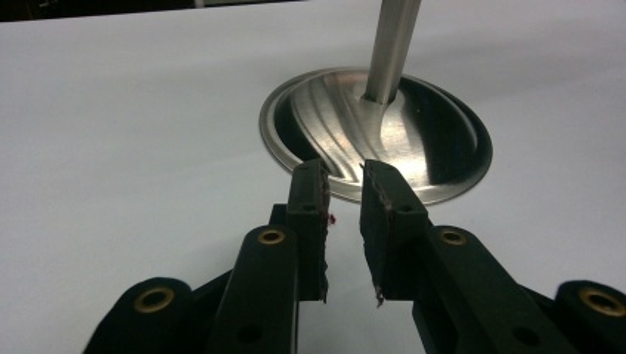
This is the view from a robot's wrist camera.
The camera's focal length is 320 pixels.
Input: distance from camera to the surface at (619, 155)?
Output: 8.0 inches
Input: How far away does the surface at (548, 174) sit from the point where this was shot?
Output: 7.3 inches
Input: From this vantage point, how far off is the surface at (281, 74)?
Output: 9.9 inches
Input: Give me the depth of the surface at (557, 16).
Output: 16.0 inches
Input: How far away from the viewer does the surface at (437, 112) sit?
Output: 8.3 inches
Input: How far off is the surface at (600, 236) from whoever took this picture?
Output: 6.1 inches
